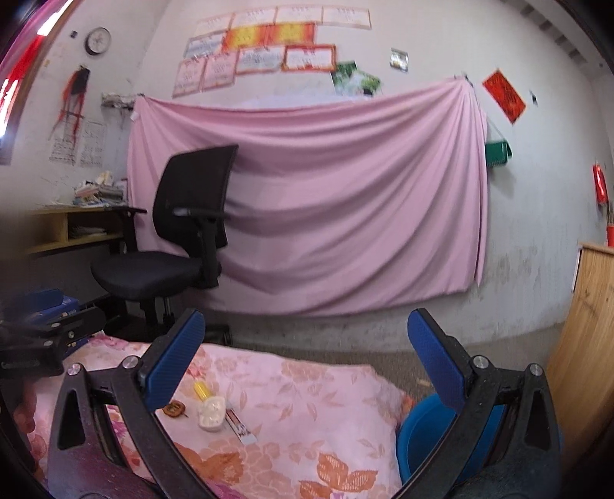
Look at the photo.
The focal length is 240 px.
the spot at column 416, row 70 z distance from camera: 35.9 inches.
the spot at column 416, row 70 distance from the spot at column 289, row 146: 33.8 inches.
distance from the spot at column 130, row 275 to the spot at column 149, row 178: 25.6 inches.
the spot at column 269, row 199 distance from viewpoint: 39.8 inches.
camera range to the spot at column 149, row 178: 39.2 inches.
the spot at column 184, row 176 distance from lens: 37.4 inches.
